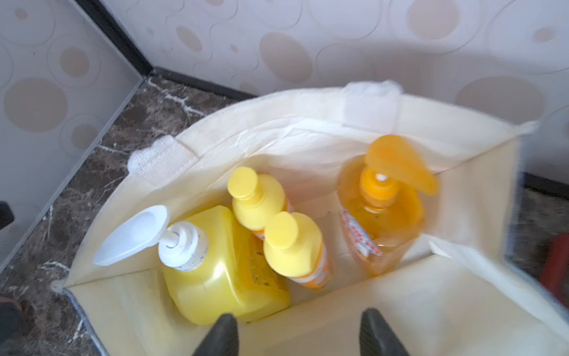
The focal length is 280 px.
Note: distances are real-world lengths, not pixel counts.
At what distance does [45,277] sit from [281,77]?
0.56m

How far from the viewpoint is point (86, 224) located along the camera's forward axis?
0.57 meters

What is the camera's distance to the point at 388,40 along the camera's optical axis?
36.6 cm

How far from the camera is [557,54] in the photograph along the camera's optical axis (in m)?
0.28

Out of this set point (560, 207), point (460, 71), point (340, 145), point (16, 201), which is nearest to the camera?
point (340, 145)

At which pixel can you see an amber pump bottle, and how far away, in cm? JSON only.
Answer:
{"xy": [380, 212], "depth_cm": 25.3}

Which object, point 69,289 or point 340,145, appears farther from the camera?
point 340,145

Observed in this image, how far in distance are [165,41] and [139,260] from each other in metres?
0.53

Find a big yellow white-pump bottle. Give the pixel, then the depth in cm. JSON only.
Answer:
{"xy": [220, 269], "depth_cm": 24.2}

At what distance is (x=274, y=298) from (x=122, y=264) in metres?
0.17

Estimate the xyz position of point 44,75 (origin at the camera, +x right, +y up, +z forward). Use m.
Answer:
(-0.484, 0.195, 0.584)

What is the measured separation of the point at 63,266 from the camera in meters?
0.54

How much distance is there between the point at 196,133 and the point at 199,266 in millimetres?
104

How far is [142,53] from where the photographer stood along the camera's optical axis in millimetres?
713

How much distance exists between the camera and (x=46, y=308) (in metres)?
0.52

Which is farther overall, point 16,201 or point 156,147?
point 16,201

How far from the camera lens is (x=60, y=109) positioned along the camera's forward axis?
2.059 ft

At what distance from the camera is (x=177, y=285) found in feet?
0.81

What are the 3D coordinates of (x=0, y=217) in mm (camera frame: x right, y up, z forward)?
(-197, -25, 206)
